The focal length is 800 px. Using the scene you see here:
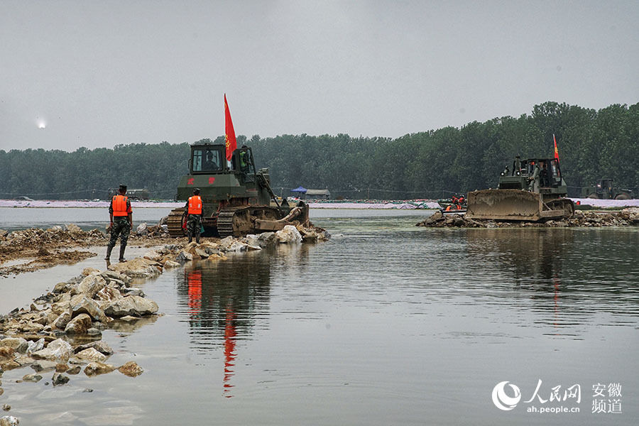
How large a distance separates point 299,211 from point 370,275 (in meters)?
15.8

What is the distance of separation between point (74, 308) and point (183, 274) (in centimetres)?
651

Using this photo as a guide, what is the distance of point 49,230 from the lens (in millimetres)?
30141

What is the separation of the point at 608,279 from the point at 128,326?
9.36 m

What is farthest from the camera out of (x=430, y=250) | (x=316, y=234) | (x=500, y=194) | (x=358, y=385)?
(x=500, y=194)

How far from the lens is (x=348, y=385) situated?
23.0 ft

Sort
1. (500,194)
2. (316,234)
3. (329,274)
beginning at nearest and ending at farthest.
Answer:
1. (329,274)
2. (316,234)
3. (500,194)

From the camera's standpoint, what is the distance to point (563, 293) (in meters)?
13.0

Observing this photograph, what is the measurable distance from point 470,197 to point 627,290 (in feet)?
92.6

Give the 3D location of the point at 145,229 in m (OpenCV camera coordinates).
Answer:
(-7.10, 0.68, 32.47)

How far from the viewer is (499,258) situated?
65.6ft

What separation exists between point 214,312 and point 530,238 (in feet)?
66.1

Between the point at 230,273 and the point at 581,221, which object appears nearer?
the point at 230,273

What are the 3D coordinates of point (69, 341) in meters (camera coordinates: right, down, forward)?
(-2.86, 1.46, 9.09)

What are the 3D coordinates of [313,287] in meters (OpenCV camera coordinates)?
(-0.11, 1.31, 13.99)

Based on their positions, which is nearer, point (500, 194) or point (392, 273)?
point (392, 273)

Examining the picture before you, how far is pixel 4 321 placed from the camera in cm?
999

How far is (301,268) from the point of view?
1788cm

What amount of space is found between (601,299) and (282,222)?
745 inches

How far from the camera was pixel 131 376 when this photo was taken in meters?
7.32

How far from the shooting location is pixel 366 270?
56.4 ft

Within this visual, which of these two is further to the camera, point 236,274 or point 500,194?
point 500,194

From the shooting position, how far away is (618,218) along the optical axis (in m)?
44.3
